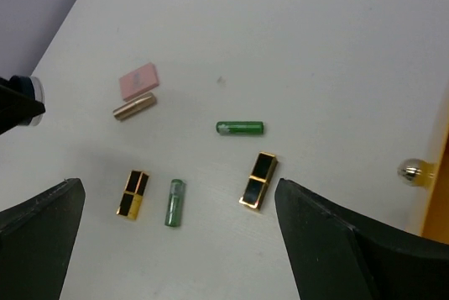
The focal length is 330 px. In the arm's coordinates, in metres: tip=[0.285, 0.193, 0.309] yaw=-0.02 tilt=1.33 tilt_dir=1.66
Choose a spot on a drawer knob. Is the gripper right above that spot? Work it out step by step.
Drawer knob: pixel (414, 171)
Going straight down, the gripper lands at: (284, 254)
Gap right in the image: about 0.126 m
Gap up in the image: about 0.043 m
Image right, in the arm's axes = (cos(yaw), sin(yaw)) = (cos(-0.02), sin(-0.02)) = (1.000, -0.020)
Image up, in the arm's axes = (-sin(yaw), cos(yaw)) = (0.020, 1.000)
Move = gap right * image right + gap up * image up = 0.126 * (1.000, -0.020) + 0.043 * (0.020, 1.000) = (0.127, 0.040) m
New position = tip + move = (0.285, 0.193) + (0.127, 0.040) = (0.412, 0.233) m
Distance to move = sqrt(0.127^2 + 0.040^2) = 0.133 m
Lined up (within 0.02 m)? 0.133 >= 0.02, so no
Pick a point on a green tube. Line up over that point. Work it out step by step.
Green tube: pixel (173, 203)
Going straight down, the gripper lands at: (284, 254)
Gap right in the image: about -0.144 m
Gap up in the image: about 0.074 m
Image right, in the arm's axes = (cos(yaw), sin(yaw)) = (cos(-0.02), sin(-0.02)) = (1.000, -0.020)
Image up, in the arm's axes = (-sin(yaw), cos(yaw)) = (0.020, 1.000)
Move = gap right * image right + gap up * image up = -0.144 * (1.000, -0.020) + 0.074 * (0.020, 1.000) = (-0.143, 0.077) m
New position = tip + move = (0.285, 0.193) + (-0.143, 0.077) = (0.142, 0.270) m
Distance to move = sqrt((-0.143)^2 + 0.077^2) = 0.162 m
Lined up before moving (within 0.02 m)? 0.162 >= 0.02, so no
